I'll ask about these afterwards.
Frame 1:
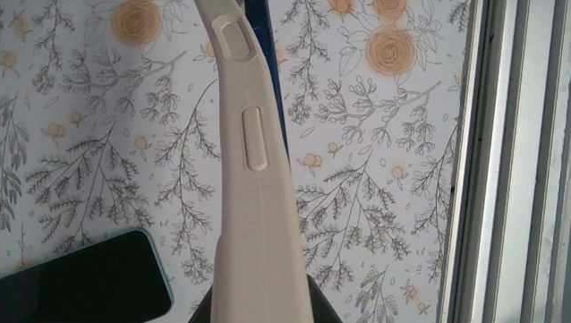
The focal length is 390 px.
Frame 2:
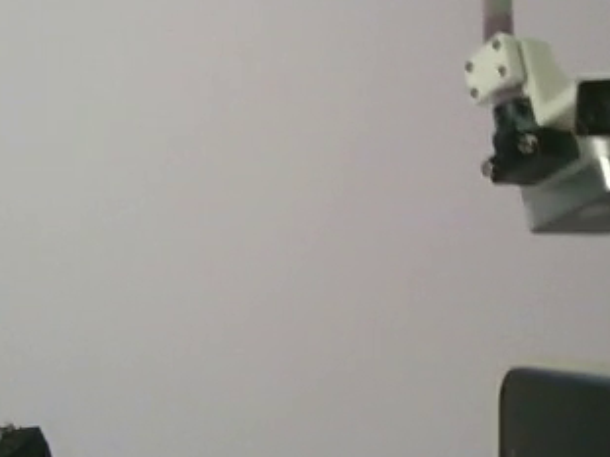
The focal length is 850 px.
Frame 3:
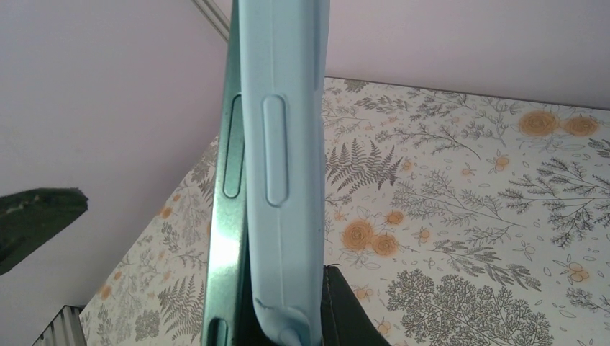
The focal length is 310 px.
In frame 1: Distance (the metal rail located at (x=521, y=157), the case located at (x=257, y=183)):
318 millimeters
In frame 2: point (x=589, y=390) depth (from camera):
233 millimeters
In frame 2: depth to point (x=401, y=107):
497 millimeters
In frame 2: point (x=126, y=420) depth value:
523 millimeters
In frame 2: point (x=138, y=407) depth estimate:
521 millimeters
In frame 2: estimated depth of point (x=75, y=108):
510 millimeters
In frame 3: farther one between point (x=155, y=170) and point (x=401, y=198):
Point (x=155, y=170)
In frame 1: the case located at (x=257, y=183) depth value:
64 millimeters
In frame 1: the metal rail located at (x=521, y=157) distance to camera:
319 millimeters
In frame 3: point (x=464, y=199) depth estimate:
377 millimeters
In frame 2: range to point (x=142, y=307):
516 millimeters
